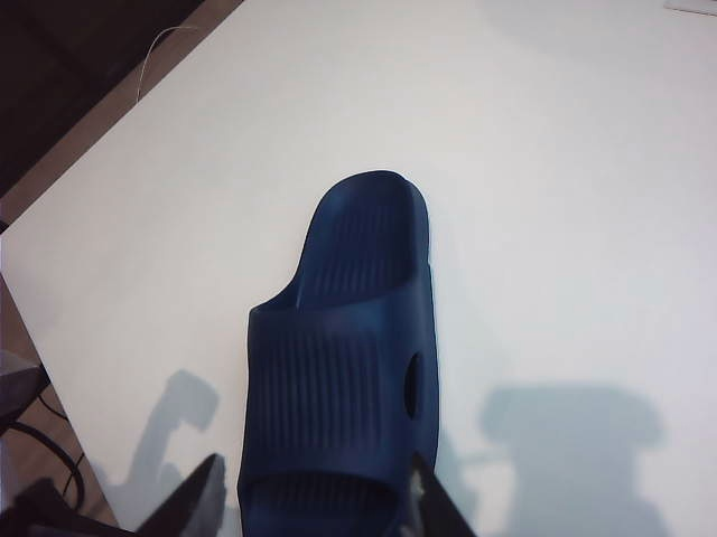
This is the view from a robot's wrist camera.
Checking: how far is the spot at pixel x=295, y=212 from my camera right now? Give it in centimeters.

44.3 centimeters.

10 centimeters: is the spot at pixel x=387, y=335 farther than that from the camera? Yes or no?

Yes.

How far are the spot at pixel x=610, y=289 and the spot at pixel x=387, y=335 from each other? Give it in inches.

5.4 inches.

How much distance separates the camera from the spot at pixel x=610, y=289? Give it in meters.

0.301 meters.

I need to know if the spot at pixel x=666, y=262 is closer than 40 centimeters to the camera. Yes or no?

Yes.

